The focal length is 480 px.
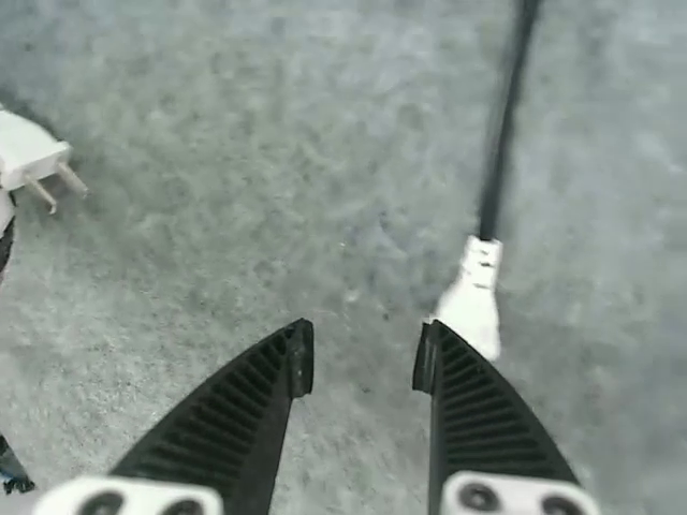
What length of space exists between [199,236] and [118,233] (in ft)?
0.112

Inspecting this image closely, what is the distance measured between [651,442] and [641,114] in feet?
0.381

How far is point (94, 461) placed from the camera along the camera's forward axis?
24.7 cm

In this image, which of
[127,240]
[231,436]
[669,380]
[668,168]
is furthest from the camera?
[127,240]

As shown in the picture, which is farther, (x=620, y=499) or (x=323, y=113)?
(x=620, y=499)

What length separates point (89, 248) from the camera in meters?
0.195

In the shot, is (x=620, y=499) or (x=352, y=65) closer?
(x=352, y=65)

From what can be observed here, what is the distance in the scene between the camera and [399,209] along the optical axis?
6.37 inches

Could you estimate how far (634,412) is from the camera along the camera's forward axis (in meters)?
0.171

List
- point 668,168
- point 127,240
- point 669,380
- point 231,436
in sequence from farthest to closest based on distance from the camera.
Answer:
point 127,240 > point 669,380 > point 668,168 > point 231,436

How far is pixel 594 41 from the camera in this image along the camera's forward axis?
5.21 inches

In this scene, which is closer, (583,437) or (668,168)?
(668,168)

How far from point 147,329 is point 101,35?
11.3cm

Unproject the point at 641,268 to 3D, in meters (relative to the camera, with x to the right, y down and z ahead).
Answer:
(0.090, 0.003, 0.152)

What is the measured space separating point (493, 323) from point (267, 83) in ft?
0.364

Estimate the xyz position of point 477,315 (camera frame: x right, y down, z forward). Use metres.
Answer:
(0.043, 0.020, 0.170)

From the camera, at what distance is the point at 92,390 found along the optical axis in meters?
0.227

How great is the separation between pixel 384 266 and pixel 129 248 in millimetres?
102

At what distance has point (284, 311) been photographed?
0.187m

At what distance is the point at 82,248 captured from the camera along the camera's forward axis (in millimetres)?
196

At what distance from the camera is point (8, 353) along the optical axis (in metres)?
0.230

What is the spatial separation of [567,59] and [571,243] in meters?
0.055

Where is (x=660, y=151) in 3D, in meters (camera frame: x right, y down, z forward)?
(0.087, -0.030, 0.139)
